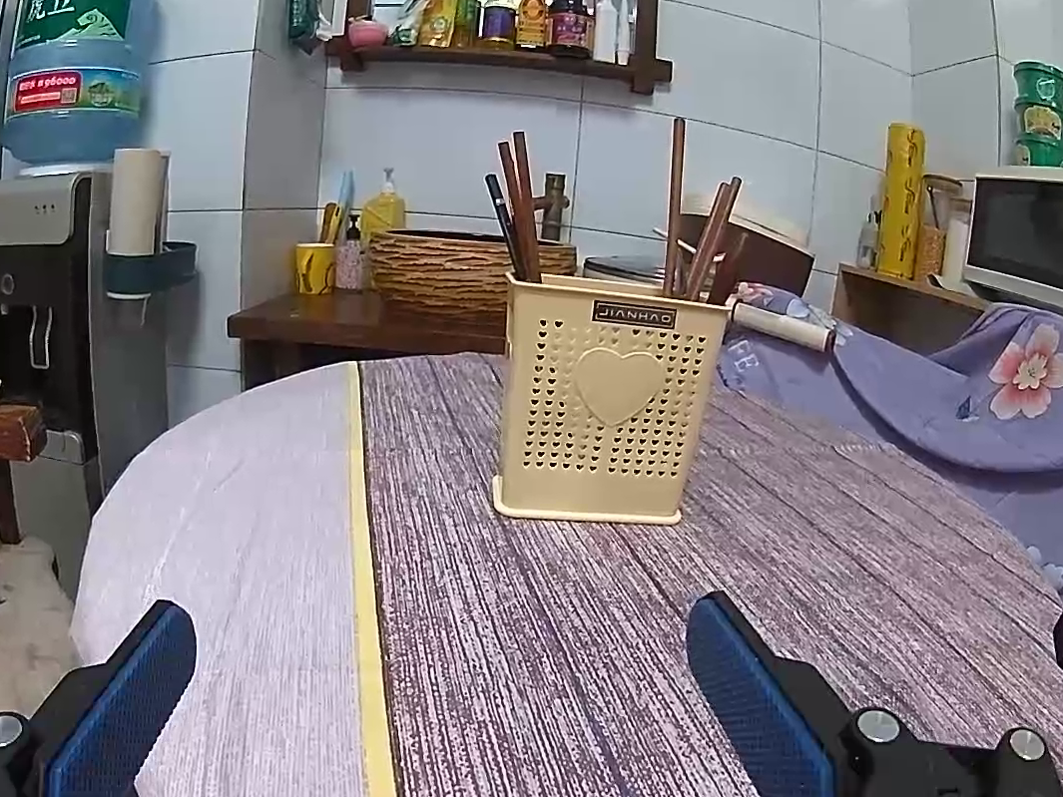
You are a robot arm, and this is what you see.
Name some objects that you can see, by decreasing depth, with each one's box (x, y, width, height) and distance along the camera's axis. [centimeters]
- yellow cup: [294, 242, 41, 52]; 123.6 cm
- brown wicker basket: [369, 229, 208, 87]; 97.6 cm
- brown chopstick: [684, 177, 58, 123]; 40.7 cm
- beige plastic utensil holder: [493, 276, 239, 249]; 37.1 cm
- brown chopstick: [498, 141, 42, 140]; 35.7 cm

